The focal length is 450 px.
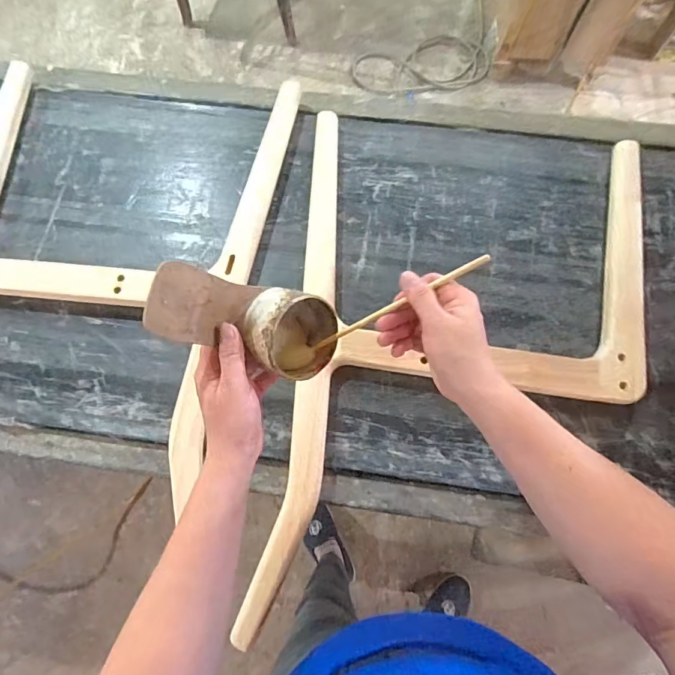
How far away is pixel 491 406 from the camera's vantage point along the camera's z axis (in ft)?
1.198

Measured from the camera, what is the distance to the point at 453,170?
29.44 inches

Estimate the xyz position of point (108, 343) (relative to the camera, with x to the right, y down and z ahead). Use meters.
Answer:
(-0.345, 0.009, 0.682)

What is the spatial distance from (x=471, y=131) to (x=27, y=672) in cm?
165.8

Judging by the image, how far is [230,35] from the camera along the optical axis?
1782 mm

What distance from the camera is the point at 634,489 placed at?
1.072ft

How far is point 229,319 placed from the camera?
0.400 meters

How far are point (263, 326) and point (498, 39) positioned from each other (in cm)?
166.6

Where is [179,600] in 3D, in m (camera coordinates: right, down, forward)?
(-0.118, 0.197, 0.340)

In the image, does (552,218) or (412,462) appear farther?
(552,218)

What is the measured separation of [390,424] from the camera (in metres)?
0.632

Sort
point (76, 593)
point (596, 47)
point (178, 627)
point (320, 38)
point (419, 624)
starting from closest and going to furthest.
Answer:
point (178, 627), point (419, 624), point (76, 593), point (596, 47), point (320, 38)

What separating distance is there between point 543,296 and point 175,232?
0.588 m

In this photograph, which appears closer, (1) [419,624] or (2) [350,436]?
(1) [419,624]

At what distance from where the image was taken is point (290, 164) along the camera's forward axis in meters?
0.758

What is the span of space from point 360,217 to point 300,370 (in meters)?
0.368

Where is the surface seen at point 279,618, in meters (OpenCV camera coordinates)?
(-0.148, 0.719, 1.159)

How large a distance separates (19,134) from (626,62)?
194.4 centimetres

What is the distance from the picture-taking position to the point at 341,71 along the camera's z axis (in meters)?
1.712

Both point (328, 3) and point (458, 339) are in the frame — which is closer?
point (458, 339)

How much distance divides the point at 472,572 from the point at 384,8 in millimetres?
1972

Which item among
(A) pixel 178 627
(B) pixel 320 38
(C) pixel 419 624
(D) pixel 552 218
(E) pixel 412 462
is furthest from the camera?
(B) pixel 320 38

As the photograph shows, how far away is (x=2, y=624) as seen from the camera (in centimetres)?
115.2
